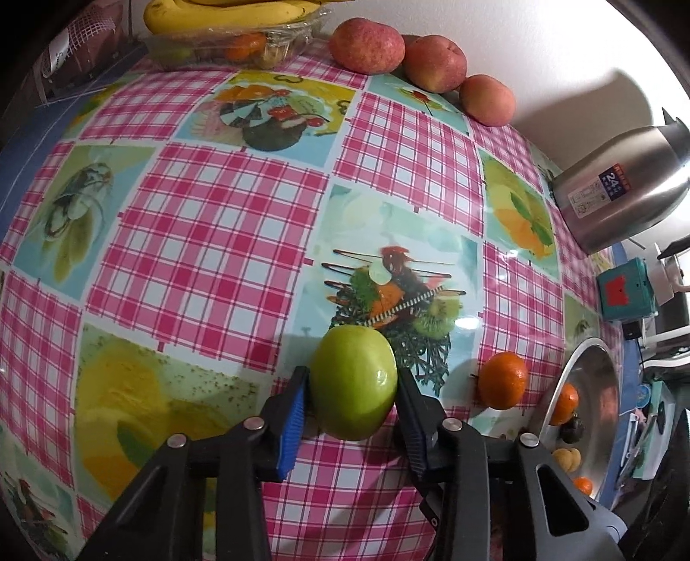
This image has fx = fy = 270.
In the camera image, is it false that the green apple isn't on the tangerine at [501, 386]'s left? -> yes
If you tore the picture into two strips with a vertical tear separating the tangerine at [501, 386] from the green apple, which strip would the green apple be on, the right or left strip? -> left
